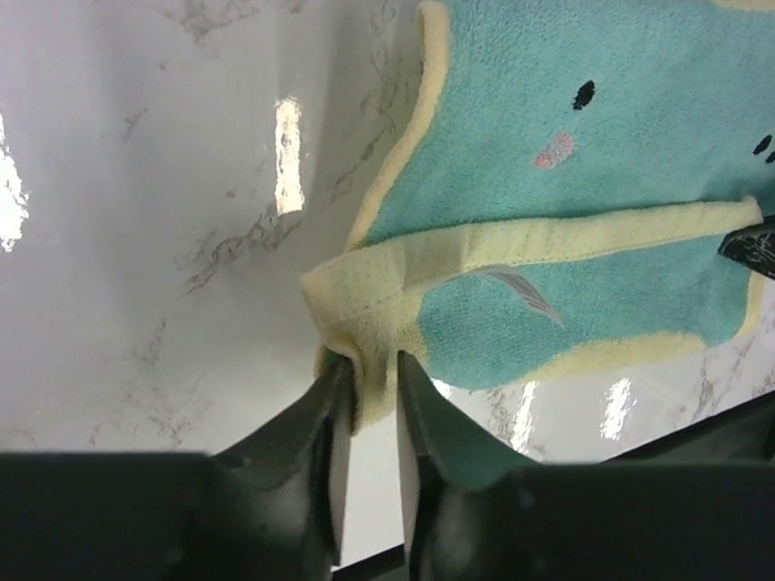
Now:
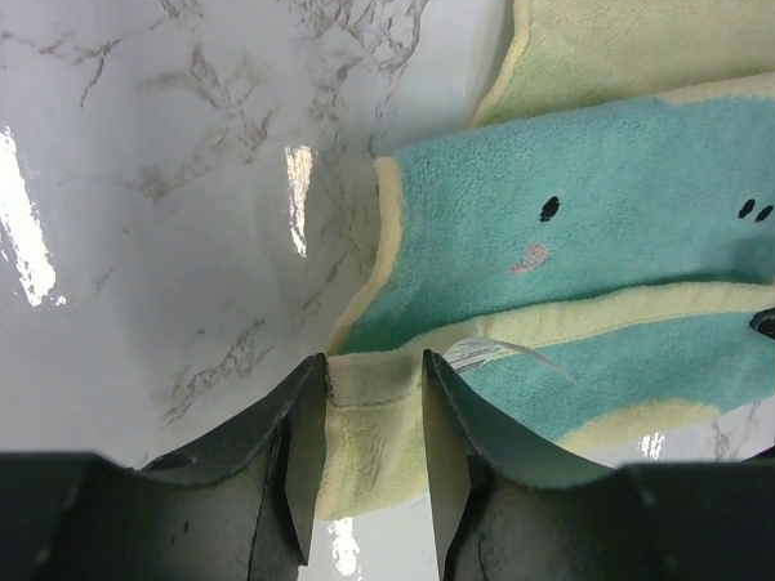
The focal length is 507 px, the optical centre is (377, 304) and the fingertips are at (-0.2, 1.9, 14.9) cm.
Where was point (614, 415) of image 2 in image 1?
[600, 344]
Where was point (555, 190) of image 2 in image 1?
[594, 72]
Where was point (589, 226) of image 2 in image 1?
[617, 126]
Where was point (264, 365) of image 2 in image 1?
[291, 241]
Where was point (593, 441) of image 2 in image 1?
[581, 365]
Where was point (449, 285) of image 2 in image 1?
[477, 156]
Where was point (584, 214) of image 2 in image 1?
[615, 111]
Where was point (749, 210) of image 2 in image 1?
[764, 147]
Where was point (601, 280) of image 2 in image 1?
[614, 195]
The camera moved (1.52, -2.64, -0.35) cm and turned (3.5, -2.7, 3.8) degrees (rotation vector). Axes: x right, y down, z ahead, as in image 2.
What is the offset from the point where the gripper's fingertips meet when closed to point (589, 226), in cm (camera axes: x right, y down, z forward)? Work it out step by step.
In image 1: (617, 126)
Lens distortion: small
Corrected for the turn = (617, 126) rotated by (-3.5, 2.7, -3.8) degrees = (630, 140)
Parallax in y = 140 − 226 = -86 px
Pixels from centre = 140 − 304 = -164 px
Depth = (focal length × move down − pixels from centre × move ahead) ÷ parallax = (507 × (-2.64) − (-164) × (-0.35)) ÷ (-86) = (-1338.48 − 57.4) ÷ (-86) = -1395.88 ÷ (-86) = 16.2 cm
Right of the camera = (x − centre x) × depth ÷ focal length = (589 − 377) × 16.2 ÷ 507 = 6.8 cm
Down from the camera = (y − centre y) × depth ÷ focal length = (226 − 304) × 16.2 ÷ 507 = -2.5 cm
Offset = (right, down, depth) − fingertips = (6.8, -2.5, 16.2) − (-0.2, 1.9, 14.9) = (7.0, -4.4, 1.3) cm
Between the fingers? no
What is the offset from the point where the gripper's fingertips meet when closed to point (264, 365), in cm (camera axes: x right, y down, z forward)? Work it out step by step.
In image 1: (291, 241)
Lens distortion: small
Corrected for the turn = (291, 241) rotated by (-3.5, 2.7, -3.8) degrees = (313, 278)
Parallax in y = 278 − 365 = -87 px
Pixels from centre = 278 − 304 = -26 px
Depth = (focal length × move down − pixels from centre × move ahead) ÷ parallax = (507 × (-2.64) − (-26) × (-0.35)) ÷ (-87) = (-1338.48 − 9.1) ÷ (-87) = -1347.58 ÷ (-87) = 15.5 cm
Right of the camera = (x − centre x) × depth ÷ focal length = (264 − 377) × 15.5 ÷ 507 = -3.5 cm
Down from the camera = (y − centre y) × depth ÷ focal length = (365 − 304) × 15.5 ÷ 507 = 1.9 cm
Offset = (right, down, depth) − fingertips = (-3.5, 1.9, 15.5) − (-0.2, 1.9, 14.9) = (-3.3, 0.0, 0.6) cm
Between the fingers? maybe
